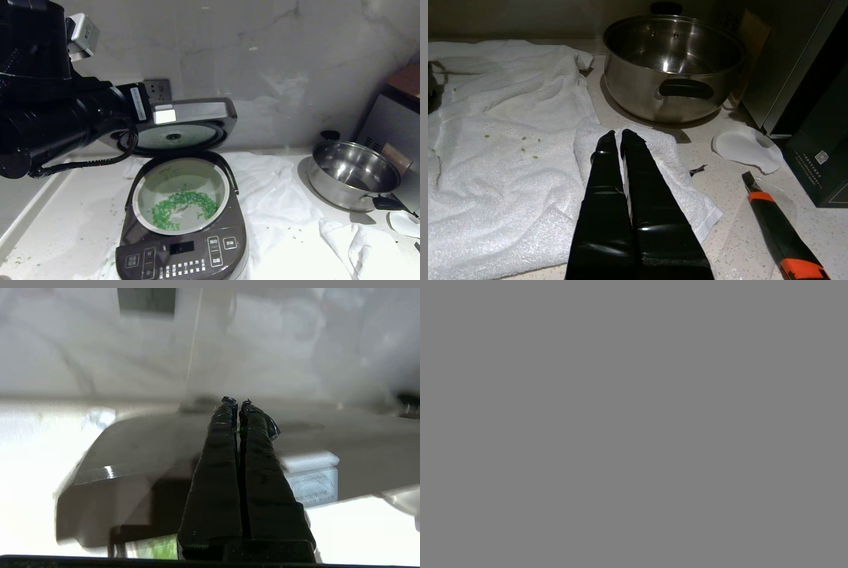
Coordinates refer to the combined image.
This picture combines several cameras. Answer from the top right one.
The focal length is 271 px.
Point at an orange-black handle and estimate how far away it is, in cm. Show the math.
Pixel: (779, 233)
Opposite edges: (767, 245), (794, 227)
Size in the image = √((794 - 767)² + (245 - 227)²) = 32 px
Physical size ≈ 3.7 cm
Depth = focal length · physical size / size in the image = 271 · 3.7 / 32 = 31.3 cm
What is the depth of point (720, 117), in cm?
49.7
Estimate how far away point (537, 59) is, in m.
0.583
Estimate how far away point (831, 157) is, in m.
0.358
